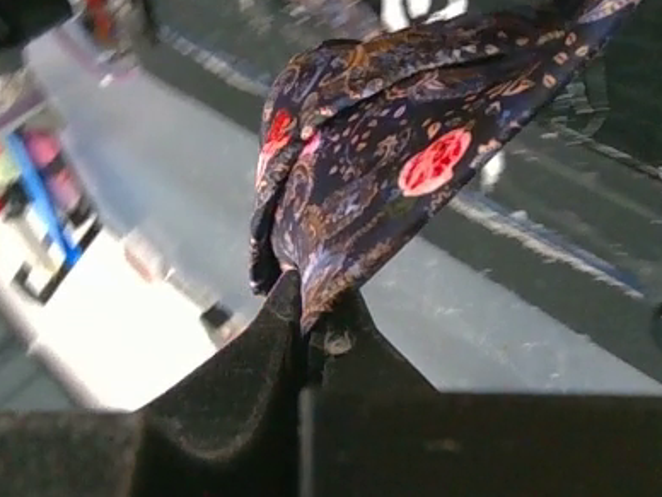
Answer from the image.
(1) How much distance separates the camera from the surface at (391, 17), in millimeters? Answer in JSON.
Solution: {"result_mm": 313}
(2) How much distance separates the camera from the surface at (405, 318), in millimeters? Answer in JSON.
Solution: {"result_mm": 514}
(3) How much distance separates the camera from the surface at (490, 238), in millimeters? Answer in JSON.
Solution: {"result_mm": 370}
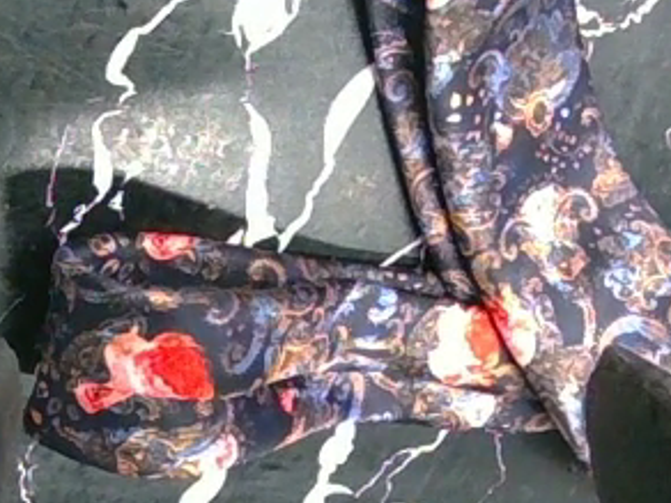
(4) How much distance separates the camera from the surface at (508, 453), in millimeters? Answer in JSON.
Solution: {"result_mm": 273}
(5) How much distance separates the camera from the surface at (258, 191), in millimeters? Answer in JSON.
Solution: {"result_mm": 194}
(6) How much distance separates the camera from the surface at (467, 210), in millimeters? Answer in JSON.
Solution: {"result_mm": 208}
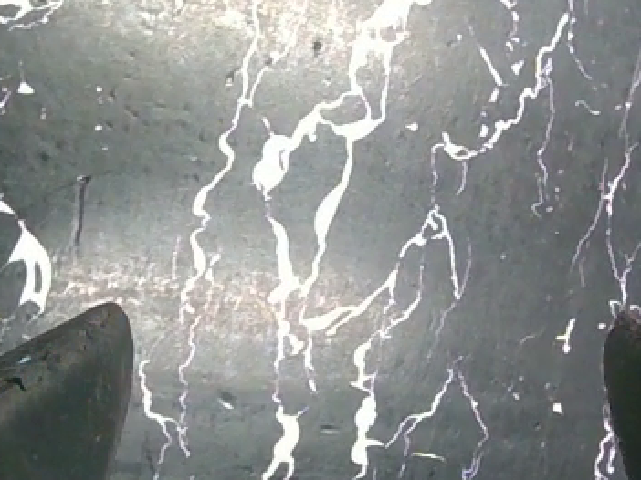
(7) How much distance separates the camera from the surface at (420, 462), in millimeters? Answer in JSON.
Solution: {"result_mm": 337}
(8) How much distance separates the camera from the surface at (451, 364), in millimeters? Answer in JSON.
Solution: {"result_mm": 332}
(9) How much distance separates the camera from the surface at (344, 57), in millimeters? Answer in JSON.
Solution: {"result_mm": 289}
